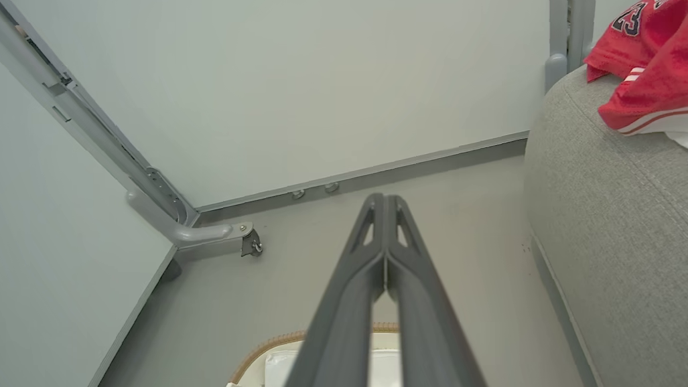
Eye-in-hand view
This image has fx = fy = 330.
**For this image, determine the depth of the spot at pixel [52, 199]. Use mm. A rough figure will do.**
Roughly 623 millimetres

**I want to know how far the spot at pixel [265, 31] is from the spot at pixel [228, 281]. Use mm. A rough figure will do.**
Roughly 547 millimetres

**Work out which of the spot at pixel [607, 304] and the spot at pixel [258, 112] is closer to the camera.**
The spot at pixel [607, 304]

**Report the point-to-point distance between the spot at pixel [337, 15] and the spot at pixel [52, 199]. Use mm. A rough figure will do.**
Roughly 614 millimetres

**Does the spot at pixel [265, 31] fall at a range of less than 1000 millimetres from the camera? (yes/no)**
Yes

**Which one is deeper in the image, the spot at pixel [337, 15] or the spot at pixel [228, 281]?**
The spot at pixel [228, 281]

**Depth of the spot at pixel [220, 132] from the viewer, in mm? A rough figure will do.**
Roughly 772 millimetres

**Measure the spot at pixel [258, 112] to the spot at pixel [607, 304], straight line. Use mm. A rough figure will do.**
Roughly 683 millimetres

